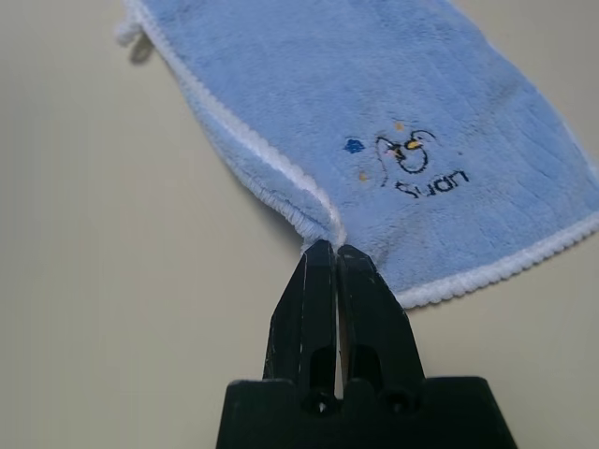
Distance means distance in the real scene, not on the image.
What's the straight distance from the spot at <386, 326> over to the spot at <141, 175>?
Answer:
Approximately 145 mm
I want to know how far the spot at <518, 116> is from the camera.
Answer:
Approximately 200 mm
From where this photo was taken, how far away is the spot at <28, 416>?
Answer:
Approximately 132 mm
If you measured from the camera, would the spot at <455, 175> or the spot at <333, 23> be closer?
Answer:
The spot at <455, 175>
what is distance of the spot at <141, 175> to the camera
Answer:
Approximately 181 mm
